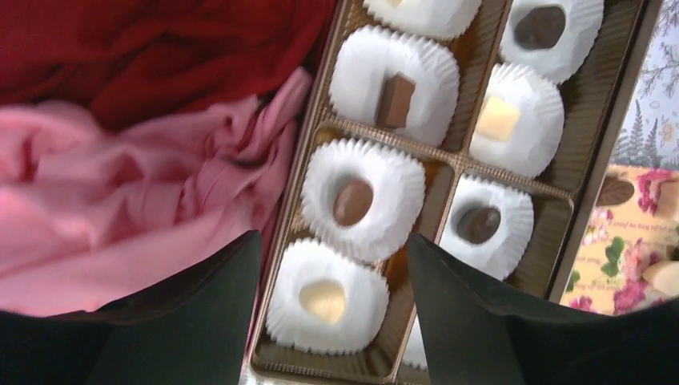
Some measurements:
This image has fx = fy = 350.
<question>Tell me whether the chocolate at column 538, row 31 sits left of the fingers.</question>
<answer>No.</answer>
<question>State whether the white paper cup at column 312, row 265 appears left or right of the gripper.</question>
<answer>left</answer>
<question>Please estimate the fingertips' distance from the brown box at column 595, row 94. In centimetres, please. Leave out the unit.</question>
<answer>22.5</answer>
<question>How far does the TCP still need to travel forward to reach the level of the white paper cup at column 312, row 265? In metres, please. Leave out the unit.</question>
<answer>0.043</answer>
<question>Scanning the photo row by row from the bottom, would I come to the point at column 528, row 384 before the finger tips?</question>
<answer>Yes.</answer>
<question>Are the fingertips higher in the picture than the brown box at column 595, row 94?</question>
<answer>No.</answer>
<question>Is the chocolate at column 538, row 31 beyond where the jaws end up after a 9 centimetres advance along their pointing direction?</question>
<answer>Yes.</answer>
